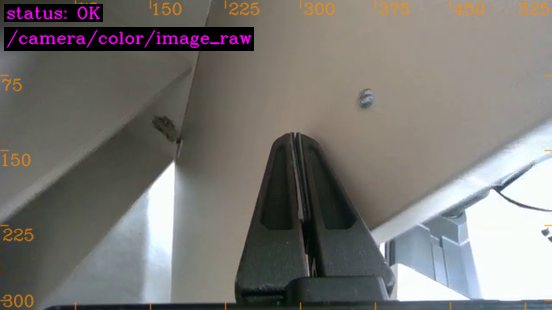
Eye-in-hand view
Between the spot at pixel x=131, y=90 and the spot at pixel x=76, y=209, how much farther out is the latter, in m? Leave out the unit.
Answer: 0.127
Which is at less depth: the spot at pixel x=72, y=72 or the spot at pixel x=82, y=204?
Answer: spot at pixel x=72, y=72
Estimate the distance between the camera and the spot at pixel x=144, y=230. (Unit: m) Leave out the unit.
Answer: 0.694
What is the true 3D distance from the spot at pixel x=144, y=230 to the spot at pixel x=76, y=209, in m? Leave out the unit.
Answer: 0.192
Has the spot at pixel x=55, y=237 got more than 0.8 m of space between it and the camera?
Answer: No.
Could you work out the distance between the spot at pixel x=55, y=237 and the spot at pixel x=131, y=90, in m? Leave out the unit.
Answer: 0.313
